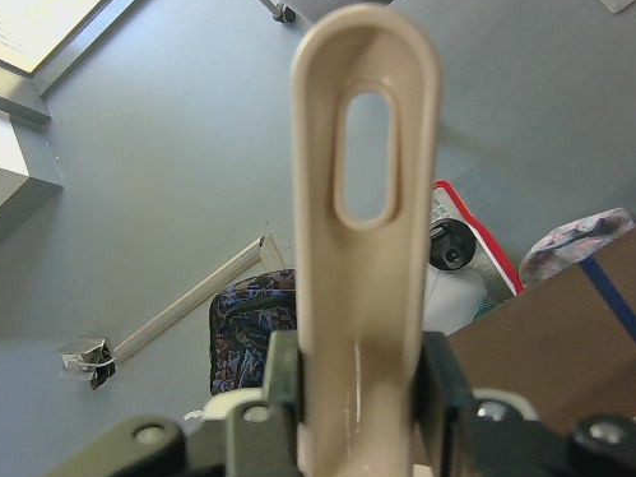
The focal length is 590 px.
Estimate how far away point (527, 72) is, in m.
1.272
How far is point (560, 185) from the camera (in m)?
1.196
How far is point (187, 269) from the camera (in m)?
1.644
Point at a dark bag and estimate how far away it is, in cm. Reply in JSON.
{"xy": [254, 308], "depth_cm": 108.4}
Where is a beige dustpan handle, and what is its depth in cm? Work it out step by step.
Position in the image: (362, 269)
Opposite edges: (297, 255), (426, 255)
Size in pixels = 426 − 297 = 129 px
Actual size ≈ 2.9 cm
Depth = focal length × actual size ÷ size in pixels = 590 × 2.9 ÷ 129 = 13.3 cm
